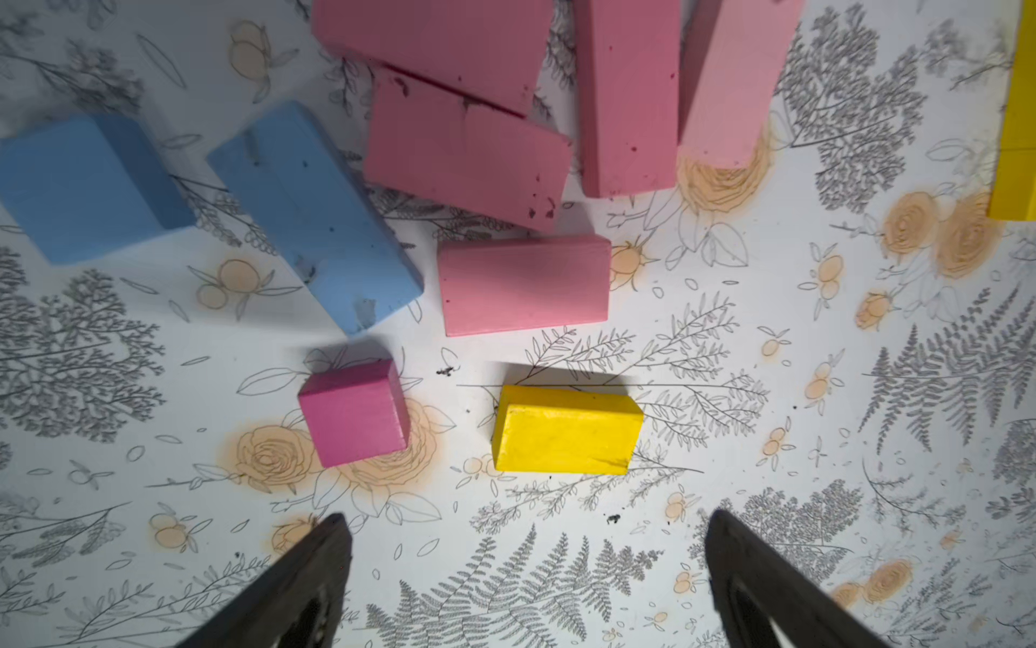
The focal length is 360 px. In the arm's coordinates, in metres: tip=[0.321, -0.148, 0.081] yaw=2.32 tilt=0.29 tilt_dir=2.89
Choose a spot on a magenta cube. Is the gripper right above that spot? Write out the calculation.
Magenta cube: at (353, 411)
Going straight down, the gripper lands at: (486, 401)
Offset right in the picture: about -0.049 m
Offset up in the picture: about 0.011 m, after correcting for the viewing angle (in raw pixels, the point is below the landing spot)
Picture right, in the arm's axes = (cos(yaw), sin(yaw)) = (cos(2.32), sin(2.32)) = (-0.681, 0.732)
Picture up, in the arm's axes = (-sin(yaw), cos(yaw)) = (-0.732, -0.681)
Move = offset right * picture right + offset up * picture up = -0.049 * (-0.681, 0.732) + 0.011 * (-0.732, -0.681) = (0.025, -0.043) m
Target = tip + move = (0.321, -0.148) + (0.025, -0.043) = (0.346, -0.191) m
Length of the move = sqrt(0.025^2 + (-0.043)^2) = 0.050 m
Lined up (within 0.02 m)? 0.050 >= 0.02, so no
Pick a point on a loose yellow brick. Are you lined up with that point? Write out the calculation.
Loose yellow brick: at (567, 431)
Going straight down, the gripper lands at: (486, 401)
Offset right in the picture: about 0.030 m
Offset up in the picture: about -0.007 m
Picture right, in the arm's axes = (cos(yaw), sin(yaw)) = (cos(2.32), sin(2.32)) = (-0.681, 0.732)
Picture up, in the arm's axes = (-sin(yaw), cos(yaw)) = (-0.732, -0.681)
Move = offset right * picture right + offset up * picture up = 0.030 * (-0.681, 0.732) + (-0.007) * (-0.732, -0.681) = (-0.015, 0.027) m
Target = tip + move = (0.321, -0.148) + (-0.015, 0.027) = (0.306, -0.121) m
Length of the move = sqrt((-0.015)^2 + 0.027^2) = 0.031 m
Lined up (within 0.02 m)? 0.031 >= 0.02, so no
